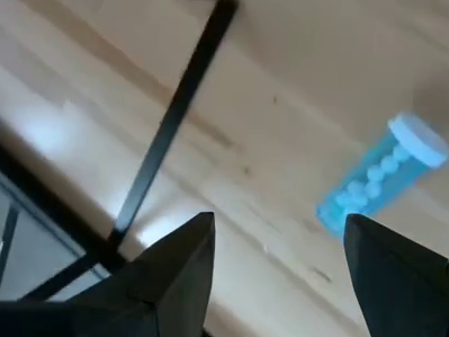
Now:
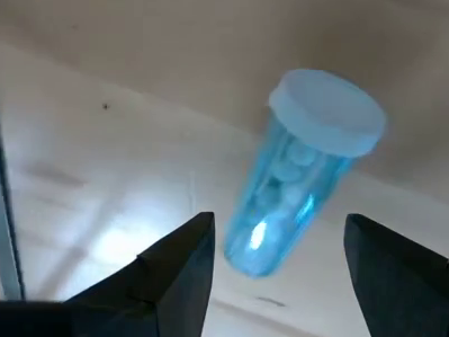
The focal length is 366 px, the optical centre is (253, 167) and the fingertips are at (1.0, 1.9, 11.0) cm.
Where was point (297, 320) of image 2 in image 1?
[334, 297]
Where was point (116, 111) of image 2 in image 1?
[280, 106]
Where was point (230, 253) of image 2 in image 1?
[321, 215]
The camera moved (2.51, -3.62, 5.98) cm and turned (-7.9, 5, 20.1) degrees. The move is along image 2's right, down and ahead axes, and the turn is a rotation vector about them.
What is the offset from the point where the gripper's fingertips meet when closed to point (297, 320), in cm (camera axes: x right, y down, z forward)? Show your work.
Same point in image 1: (334, 297)
Lens distortion: small
With the camera's turn undone = (334, 297) rotated by (7.9, -5, -20.1) degrees = (329, 214)
Shift in y = 214 - 320 = -106 px
Pixels from centre = 214 - 167 = 47 px
Depth = (focal length × move down - pixels from centre × move ahead) / shift = (366 × (-3.62) - 47 × 5.98) / (-106) = (-1324.92 - 281.06) / (-106) = -1605.98 / (-106) = 15.2 cm
Right of the camera = (x - centre x) × depth / focal length = (297 - 253) × 15.2 / 366 = 1.8 cm
Down from the camera = (y - centre y) × depth / focal length = (320 - 167) × 15.2 / 366 = 6.4 cm
Offset = (right, down, depth) - fingertips = (1.8, 6.4, 15.2) - (1.0, 1.9, 11.0) = (0.8, 4.5, 4.2) cm
Between the fingers? no
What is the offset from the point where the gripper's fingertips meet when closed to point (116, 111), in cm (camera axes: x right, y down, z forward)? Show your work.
Same point in image 1: (280, 106)
Lens distortion: small
With the camera's turn undone = (280, 106) rotated by (7.9, -5, -20.1) degrees = (217, 53)
Shift in x = 217 - 116 = 101 px
Pixels from centre = 217 - 253 = -36 px
Depth = (focal length × move right - pixels from centre × move ahead) / shift = (366 × 2.51 - (-36) × 5.98) / 101 = (918.66 - (-215.28)) / 101 = 1133.94 / 101 = 11.2 cm
Right of the camera = (x - centre x) × depth / focal length = (116 - 253) × 11.2 / 366 = -4.2 cm
Down from the camera = (y - centre y) × depth / focal length = (111 - 167) × 11.2 / 366 = -1.7 cm
Offset = (right, down, depth) - fingertips = (-4.2, -1.7, 11.2) - (1.0, 1.9, 11.0) = (-5.2, -3.6, 0.2) cm
Between the fingers? no
